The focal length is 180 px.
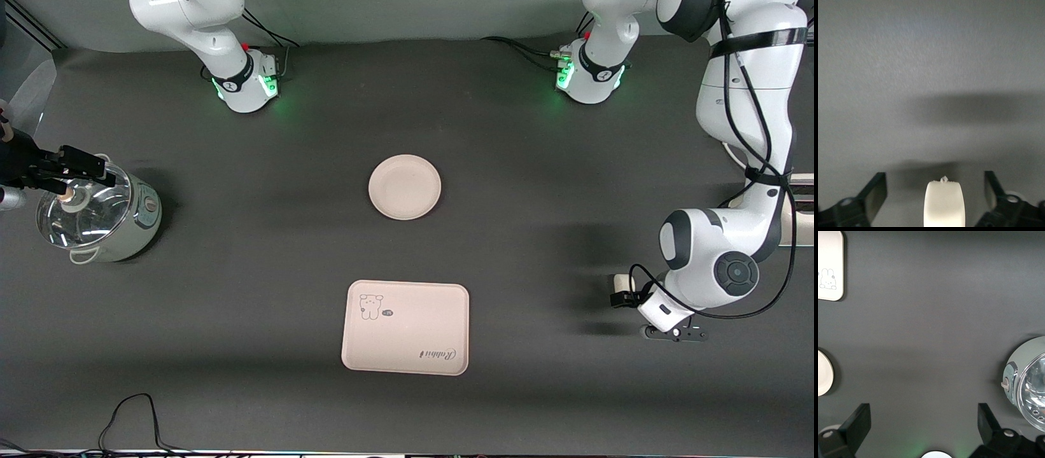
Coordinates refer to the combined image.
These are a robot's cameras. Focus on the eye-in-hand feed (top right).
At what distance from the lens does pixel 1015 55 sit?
0.151 metres

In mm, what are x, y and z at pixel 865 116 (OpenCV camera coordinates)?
(-59, 3, 172)

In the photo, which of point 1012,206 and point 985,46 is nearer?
point 1012,206

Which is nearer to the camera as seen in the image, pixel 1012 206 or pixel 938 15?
pixel 1012 206

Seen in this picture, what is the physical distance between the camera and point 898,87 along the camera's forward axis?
0.165 meters

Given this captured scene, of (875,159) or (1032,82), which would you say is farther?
(875,159)

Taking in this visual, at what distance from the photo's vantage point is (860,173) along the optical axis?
0.182 m

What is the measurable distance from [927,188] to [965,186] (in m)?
0.042

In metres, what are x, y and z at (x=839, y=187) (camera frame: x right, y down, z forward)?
(-0.089, 0.072, 0.186)

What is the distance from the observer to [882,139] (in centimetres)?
17.4

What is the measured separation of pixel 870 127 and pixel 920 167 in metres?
0.060

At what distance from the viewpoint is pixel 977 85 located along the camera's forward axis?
158 millimetres

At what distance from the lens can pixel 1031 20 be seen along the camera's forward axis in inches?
5.73

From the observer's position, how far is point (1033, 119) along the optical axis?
0.520 ft

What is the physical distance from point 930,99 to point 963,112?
0.103ft

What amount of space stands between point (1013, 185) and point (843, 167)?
0.546 feet

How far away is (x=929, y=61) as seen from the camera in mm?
159

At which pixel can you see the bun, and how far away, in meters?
[943, 204], 0.137 meters
